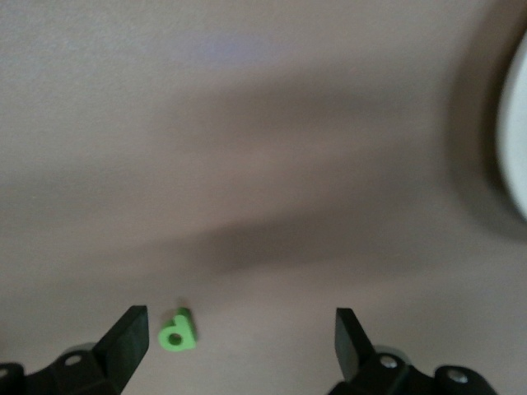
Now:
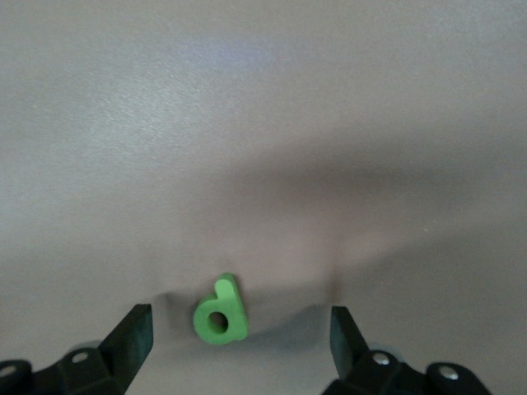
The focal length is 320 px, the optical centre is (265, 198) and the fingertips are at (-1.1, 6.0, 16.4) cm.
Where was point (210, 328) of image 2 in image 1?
[169, 342]
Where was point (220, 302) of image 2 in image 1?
[177, 327]
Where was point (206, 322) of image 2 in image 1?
[167, 339]
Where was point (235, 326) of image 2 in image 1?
[187, 340]
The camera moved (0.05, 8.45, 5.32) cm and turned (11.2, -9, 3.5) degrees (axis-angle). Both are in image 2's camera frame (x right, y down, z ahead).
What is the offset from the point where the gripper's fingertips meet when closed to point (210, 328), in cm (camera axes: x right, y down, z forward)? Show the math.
In image 1: (169, 342)
Lens distortion: small
With the camera's turn undone = (169, 342) rotated by (-11.2, 9, -3.5) degrees = (225, 424)
Parallax in y = 424 − 328 = 96 px
Pixels from centre = 424 − 198 = 226 px
Depth = (focal length × move down − pixels from centre × move ahead) ÷ parallax = (320 × 8.45 − 226 × 5.32) ÷ 96 = (2704 − 1202.32) ÷ 96 = 1501.68 ÷ 96 = 15.6 cm
Right of the camera = (x − centre x) × depth ÷ focal length = (210 − 265) × 15.6 ÷ 320 = -2.7 cm
Down from the camera = (y − centre y) × depth ÷ focal length = (328 − 198) × 15.6 ÷ 320 = 6.3 cm
From the fingertips = (right, down, depth) − fingertips = (-2.7, 6.3, 15.6) − (-1.1, 6.0, 16.4) = (-1.6, 0.3, -0.8) cm
Would the fingertips close on that exact spot? yes
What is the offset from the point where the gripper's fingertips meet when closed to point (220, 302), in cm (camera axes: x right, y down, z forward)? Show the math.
In image 1: (177, 327)
Lens distortion: small
With the camera's turn undone = (177, 327) rotated by (-11.2, 9, -3.5) degrees = (233, 406)
Parallax in y = 406 − 302 = 104 px
Pixels from centre = 406 − 198 = 208 px
Depth = (focal length × move down − pixels from centre × move ahead) ÷ parallax = (320 × 8.45 − 208 × 5.32) ÷ 104 = (2704 − 1106.56) ÷ 104 = 1597.44 ÷ 104 = 15.4 cm
Right of the camera = (x − centre x) × depth ÷ focal length = (220 − 265) × 15.4 ÷ 320 = -2.2 cm
Down from the camera = (y − centre y) × depth ÷ focal length = (302 − 198) × 15.4 ÷ 320 = 5.0 cm
From the fingertips = (right, down, depth) − fingertips = (-2.2, 5.0, 15.4) − (-1.1, 6.0, 16.4) = (-1.1, -1.0, -1.0) cm
Would the fingertips close on that exact spot? maybe
